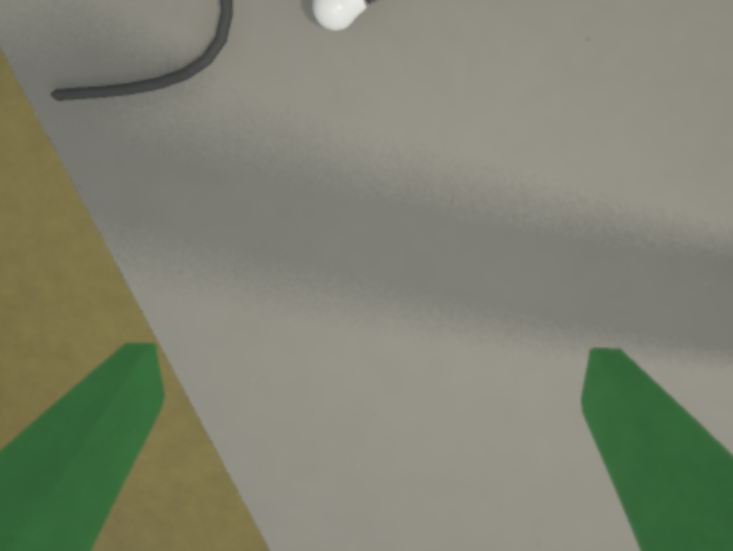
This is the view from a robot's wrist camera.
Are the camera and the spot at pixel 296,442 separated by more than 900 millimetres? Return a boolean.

false

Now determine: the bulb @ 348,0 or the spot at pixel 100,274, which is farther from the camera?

the spot at pixel 100,274

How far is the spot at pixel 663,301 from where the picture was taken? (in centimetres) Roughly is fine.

40 centimetres

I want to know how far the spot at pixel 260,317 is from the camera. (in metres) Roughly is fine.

0.43 metres

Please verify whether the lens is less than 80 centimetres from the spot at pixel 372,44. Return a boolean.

true

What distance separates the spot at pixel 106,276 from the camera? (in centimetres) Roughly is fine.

147 centimetres

